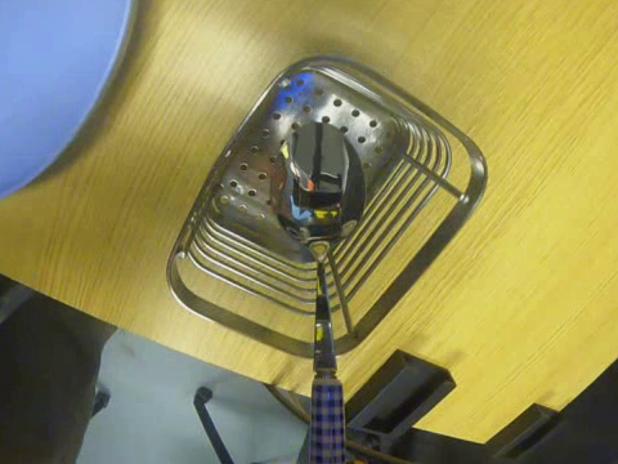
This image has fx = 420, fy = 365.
The camera sees point (131, 132) at a depth of twenty-one centimetres.
The round wooden table near (501, 71) has a depth from the camera of twenty centimetres.
Of the blue plate near (37, 71) and point (237, 331), the one farther from the camera is point (237, 331).
Point (603, 264) lies at a distance from point (237, 331) of about twenty-seven centimetres.
In the real scene, the round wooden table near (501, 71) and the blue plate near (37, 71) are separated by twenty-five centimetres, point to point.
